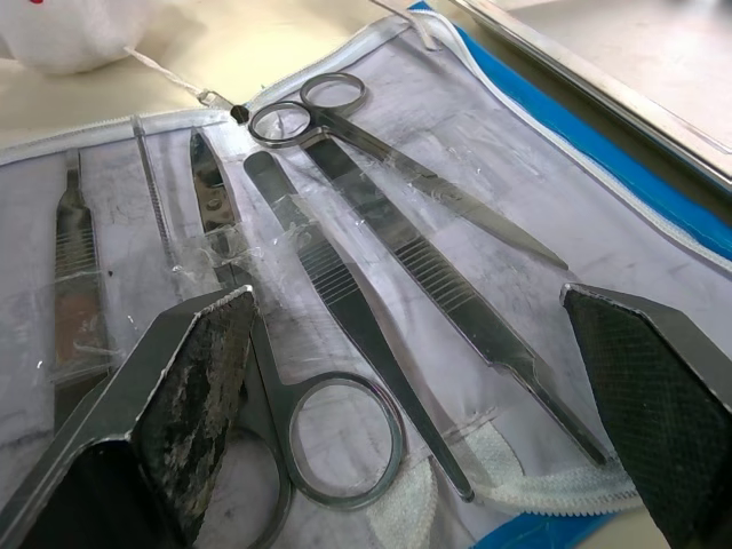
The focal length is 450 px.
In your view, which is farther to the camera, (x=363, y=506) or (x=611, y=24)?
(x=611, y=24)

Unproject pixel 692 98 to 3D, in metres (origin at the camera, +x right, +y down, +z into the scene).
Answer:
(0.105, -0.055, 0.144)

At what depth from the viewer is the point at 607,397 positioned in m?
0.08

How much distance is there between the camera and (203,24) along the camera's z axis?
0.21 metres

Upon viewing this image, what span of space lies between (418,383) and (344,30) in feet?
0.54

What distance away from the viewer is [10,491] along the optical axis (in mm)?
79

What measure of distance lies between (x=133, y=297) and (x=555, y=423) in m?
0.10

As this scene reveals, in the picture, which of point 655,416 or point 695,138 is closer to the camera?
point 655,416

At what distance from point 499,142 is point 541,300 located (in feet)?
0.18

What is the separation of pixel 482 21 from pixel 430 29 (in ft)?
0.10

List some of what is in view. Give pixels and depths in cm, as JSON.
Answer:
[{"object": "pack", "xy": [595, 149], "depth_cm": 12.7}, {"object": "instruments", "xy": [400, 235], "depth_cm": 11.5}]

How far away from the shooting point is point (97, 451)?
52 millimetres

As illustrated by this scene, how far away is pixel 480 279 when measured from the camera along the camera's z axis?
0.345 feet

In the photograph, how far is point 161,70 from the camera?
176 millimetres

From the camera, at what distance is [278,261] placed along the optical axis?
112mm

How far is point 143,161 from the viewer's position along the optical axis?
0.443 ft

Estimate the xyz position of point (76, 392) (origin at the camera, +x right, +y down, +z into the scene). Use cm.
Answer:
(-6.1, 2.6, 9.2)
